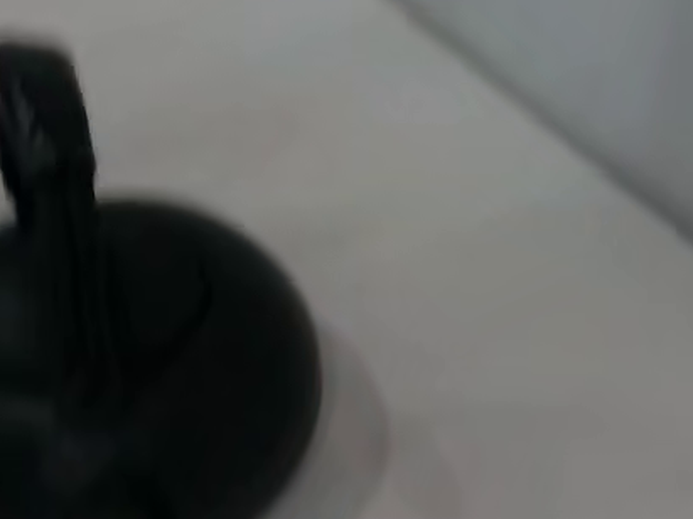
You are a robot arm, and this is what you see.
is the pale wall seen at (656, 37) further away than 20 centimeters from cam
Yes or no?
Answer:
yes
Depth to the teapot seen at (102, 374), please.
Answer:
27.5 centimeters
Next: the surface at (107, 101) or the surface at (316, 437), which is closer to the camera?
Answer:
the surface at (316, 437)
Quick one: depth of the surface at (76, 32)?
Answer:
56.5 centimeters
Measure how much further back the surface at (203, 123) is relative to the surface at (682, 197).
Answer:
7.5 centimeters
What depth would a depth sensor at the camera report for the surface at (547, 105)?
Answer:
48.0 centimeters
